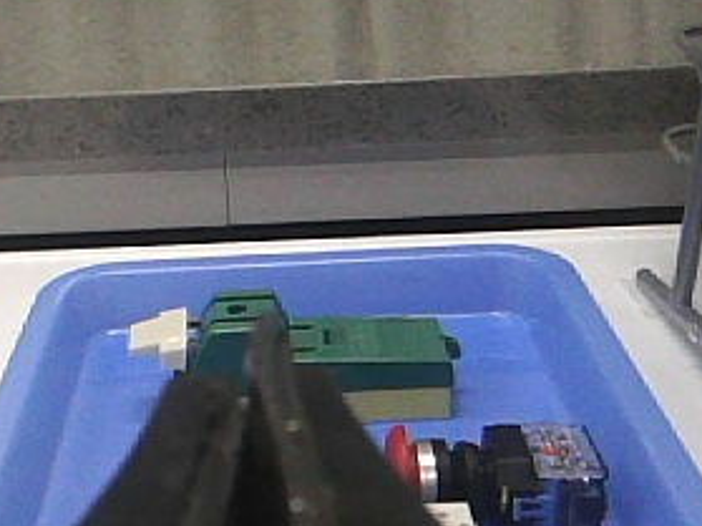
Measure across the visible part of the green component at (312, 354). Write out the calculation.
Real span ≈ 10.9 cm
Opposite edges: (197, 335), (452, 377)
Span in the image = √((452 - 197)² + (377 - 335)²) = 258 px
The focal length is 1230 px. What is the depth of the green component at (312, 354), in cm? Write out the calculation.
Distance from the camera = focal length × real span / span in the image = 1230 × 10.9 / 258 = 52.0 cm
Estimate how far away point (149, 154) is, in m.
0.724
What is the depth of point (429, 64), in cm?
73.0
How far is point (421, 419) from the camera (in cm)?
52.4
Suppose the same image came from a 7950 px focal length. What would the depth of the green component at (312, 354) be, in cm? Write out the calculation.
Distance from the camera = focal length × real span / span in the image = 7950 × 10.9 / 258 = 335.9 cm
